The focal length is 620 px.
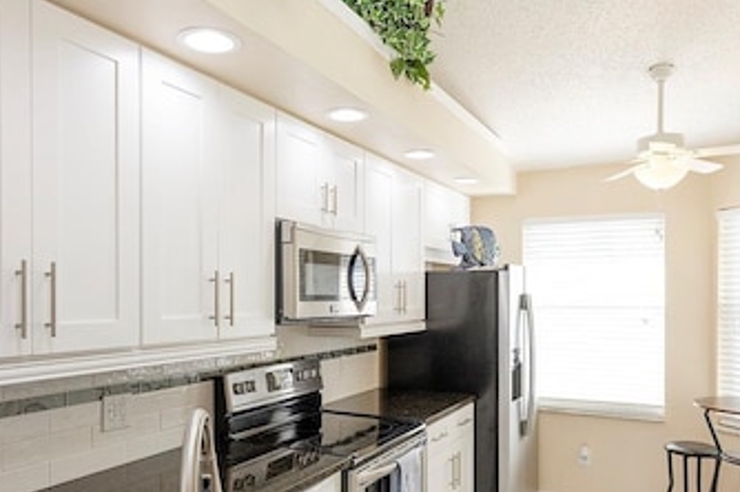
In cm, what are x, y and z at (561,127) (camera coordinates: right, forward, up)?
(115, 394, 70)

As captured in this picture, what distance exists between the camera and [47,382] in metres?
1.65

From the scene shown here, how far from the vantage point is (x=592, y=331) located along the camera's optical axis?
15.8 ft

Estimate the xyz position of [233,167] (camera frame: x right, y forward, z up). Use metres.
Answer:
(-0.49, 2.21, 0.27)

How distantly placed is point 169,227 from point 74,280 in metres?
0.39

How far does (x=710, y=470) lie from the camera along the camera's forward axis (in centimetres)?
427

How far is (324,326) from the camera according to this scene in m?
2.99

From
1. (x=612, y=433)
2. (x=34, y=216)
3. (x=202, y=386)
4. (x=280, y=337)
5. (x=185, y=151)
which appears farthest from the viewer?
(x=612, y=433)

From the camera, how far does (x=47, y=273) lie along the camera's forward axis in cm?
149

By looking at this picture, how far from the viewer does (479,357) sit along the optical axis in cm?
394

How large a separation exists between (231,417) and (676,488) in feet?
11.5

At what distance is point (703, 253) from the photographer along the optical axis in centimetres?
450

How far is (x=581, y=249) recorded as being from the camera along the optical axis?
16.0ft

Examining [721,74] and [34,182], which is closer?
[34,182]

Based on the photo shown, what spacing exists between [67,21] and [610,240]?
13.6 feet

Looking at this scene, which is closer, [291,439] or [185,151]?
[185,151]

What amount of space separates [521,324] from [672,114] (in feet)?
5.03

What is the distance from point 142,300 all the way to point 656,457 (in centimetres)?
410

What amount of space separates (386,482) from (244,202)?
4.37ft

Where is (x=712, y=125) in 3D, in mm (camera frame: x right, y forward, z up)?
(2113, 4070, 722)

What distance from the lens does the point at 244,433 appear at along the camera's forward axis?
2.61 metres

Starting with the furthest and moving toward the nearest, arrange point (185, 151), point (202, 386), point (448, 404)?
point (448, 404)
point (202, 386)
point (185, 151)

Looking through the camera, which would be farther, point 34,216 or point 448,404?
point 448,404
